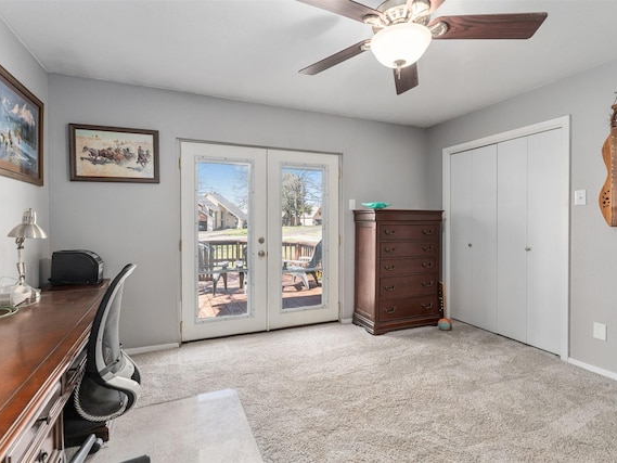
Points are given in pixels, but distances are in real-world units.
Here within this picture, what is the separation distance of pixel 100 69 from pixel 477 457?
11.5ft

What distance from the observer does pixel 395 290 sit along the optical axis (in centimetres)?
345

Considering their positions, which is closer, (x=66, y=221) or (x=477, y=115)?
(x=66, y=221)

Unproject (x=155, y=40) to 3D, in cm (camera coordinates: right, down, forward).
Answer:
(-99, -124, 212)

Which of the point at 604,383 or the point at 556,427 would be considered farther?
the point at 604,383

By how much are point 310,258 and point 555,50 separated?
8.71 feet

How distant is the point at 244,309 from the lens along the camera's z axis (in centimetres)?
333

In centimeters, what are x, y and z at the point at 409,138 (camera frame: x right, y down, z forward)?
(124, -115, 404)

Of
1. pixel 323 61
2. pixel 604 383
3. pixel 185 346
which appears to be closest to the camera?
pixel 323 61

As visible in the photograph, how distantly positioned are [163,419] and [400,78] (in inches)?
96.1

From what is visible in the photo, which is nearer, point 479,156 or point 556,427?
point 556,427

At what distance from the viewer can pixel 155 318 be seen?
2.93 metres

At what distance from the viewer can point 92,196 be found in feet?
8.88

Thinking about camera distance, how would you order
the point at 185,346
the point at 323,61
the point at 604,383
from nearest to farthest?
the point at 323,61
the point at 604,383
the point at 185,346

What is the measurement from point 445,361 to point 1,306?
9.66ft

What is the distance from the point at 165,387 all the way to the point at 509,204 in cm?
337

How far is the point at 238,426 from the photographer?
1872 millimetres

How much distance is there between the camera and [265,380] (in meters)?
2.40

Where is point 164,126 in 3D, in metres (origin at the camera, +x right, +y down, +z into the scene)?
(-1.28, -0.94, 2.91)

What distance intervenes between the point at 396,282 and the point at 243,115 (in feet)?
7.54

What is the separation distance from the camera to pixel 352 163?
3.71m

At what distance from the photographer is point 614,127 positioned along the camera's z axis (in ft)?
7.70

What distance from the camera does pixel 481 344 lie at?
10.1ft
